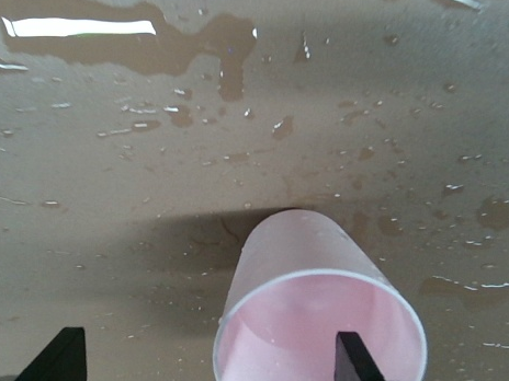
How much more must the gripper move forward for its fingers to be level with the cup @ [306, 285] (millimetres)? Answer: about 64 millimetres
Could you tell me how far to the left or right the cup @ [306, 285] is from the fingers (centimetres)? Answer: right 5 centimetres
